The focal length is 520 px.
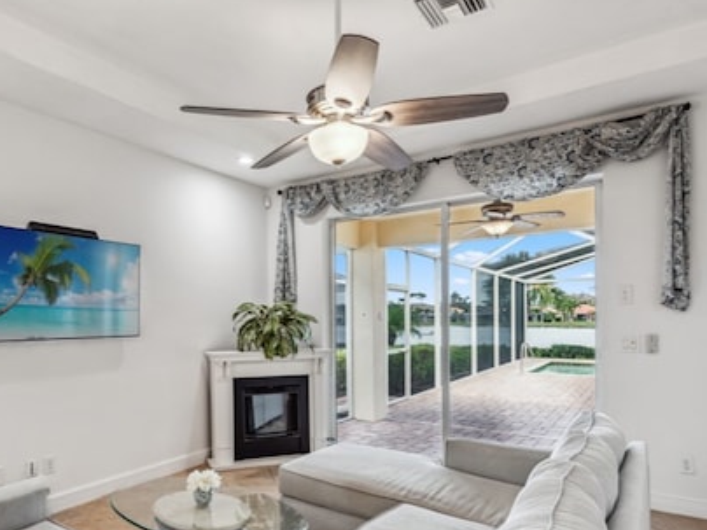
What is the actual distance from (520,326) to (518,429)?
87 cm

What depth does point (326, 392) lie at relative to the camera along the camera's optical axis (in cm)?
491

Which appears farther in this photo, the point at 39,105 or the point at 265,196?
the point at 265,196

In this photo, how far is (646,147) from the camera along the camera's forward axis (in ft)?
12.1

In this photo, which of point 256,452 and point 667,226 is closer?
point 667,226

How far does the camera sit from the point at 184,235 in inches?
169

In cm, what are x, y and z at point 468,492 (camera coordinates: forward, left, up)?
(246, -54, -109)

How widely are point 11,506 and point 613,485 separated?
220 centimetres

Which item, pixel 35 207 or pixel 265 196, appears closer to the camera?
pixel 35 207

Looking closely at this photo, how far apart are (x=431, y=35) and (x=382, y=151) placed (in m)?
0.80

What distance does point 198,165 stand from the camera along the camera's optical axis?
175 inches

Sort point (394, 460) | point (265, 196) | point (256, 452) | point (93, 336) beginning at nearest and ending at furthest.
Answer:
point (394, 460) → point (93, 336) → point (256, 452) → point (265, 196)

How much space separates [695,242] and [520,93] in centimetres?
145

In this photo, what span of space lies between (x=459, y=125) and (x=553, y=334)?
1.87 meters

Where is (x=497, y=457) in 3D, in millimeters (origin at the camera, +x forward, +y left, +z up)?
(2670, -723, -989)

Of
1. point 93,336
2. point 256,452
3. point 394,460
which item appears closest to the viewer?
point 394,460

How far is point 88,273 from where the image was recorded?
3364 millimetres

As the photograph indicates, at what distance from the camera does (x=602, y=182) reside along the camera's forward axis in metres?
3.95

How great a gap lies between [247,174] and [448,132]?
6.00ft

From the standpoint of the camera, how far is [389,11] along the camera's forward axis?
2785 millimetres

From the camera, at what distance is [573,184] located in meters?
3.97

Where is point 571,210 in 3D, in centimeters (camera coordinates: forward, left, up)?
(435, -167, 40)

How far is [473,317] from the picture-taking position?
4675 mm
